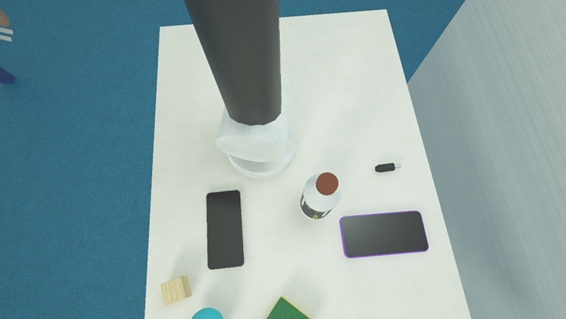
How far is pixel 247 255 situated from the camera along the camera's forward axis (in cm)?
52.5

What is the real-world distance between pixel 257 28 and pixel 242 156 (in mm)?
269

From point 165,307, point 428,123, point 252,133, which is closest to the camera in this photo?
point 252,133

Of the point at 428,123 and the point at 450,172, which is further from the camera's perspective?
the point at 428,123

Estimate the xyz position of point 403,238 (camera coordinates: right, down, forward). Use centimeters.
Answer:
(21.9, 14.4, 52.6)

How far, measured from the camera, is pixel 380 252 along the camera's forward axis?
51.9 centimetres

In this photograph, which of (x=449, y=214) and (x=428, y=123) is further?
(x=428, y=123)

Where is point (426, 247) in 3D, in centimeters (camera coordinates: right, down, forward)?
(25.7, 15.7, 52.1)

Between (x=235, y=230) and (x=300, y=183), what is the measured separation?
15.1 centimetres

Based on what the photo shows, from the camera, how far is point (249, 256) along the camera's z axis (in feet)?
1.72

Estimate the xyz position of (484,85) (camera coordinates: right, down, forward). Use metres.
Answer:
(0.477, -0.175, 0.685)

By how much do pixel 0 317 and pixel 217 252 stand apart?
1.48 m

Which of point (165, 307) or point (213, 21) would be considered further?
point (165, 307)

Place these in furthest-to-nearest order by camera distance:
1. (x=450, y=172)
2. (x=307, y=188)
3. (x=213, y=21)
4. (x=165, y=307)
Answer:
1. (x=450, y=172)
2. (x=165, y=307)
3. (x=307, y=188)
4. (x=213, y=21)

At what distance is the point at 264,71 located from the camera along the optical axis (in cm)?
30.8

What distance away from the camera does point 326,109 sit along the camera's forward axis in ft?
2.04

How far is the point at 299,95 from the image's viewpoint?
0.63m

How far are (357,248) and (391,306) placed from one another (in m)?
0.11

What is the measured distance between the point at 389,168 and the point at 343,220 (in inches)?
5.39

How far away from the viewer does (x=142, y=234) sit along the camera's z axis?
141.1 cm

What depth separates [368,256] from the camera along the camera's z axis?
517mm

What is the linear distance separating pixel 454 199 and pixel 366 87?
465 millimetres

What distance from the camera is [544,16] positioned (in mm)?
526
